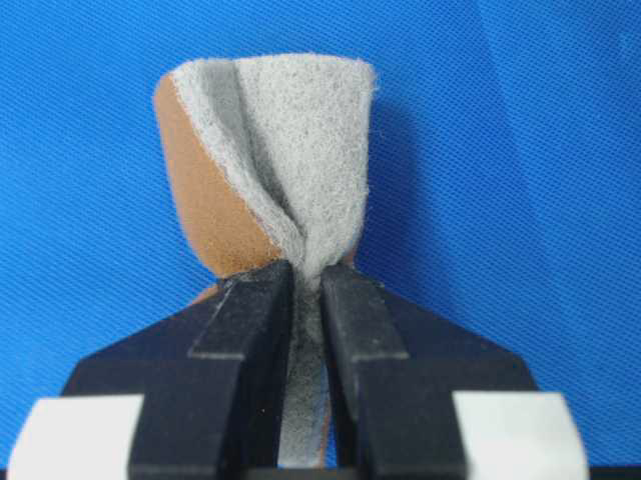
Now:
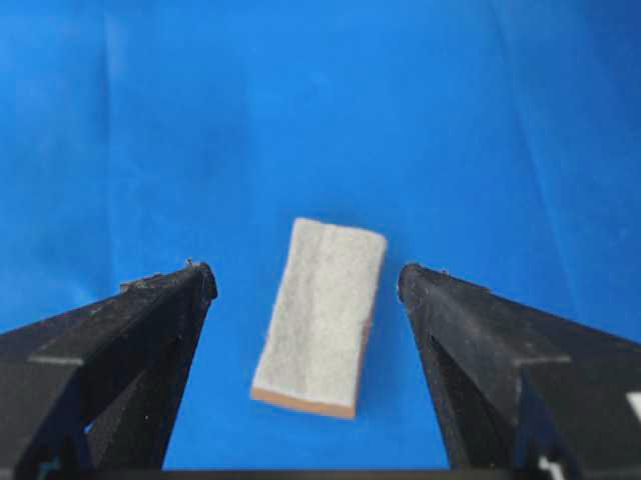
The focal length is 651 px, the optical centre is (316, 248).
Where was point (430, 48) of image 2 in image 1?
out of view
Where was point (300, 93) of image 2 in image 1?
out of view
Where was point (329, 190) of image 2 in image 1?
out of view
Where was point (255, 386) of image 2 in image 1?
out of view
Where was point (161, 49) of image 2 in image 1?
out of view
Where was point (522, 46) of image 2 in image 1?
out of view
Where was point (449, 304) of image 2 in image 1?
on the gripper
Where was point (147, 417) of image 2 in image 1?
on the gripper
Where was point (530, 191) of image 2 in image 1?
out of view
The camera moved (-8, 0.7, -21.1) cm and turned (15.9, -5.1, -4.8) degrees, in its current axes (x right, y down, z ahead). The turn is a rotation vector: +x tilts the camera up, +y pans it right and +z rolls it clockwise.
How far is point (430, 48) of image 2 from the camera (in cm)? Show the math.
Same point in image 1: out of view, so can't triangulate
Estimated depth ≈ 48.4 cm
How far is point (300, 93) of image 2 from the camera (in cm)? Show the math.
Same point in image 1: out of view, so can't triangulate
Estimated depth ≈ 46.6 cm
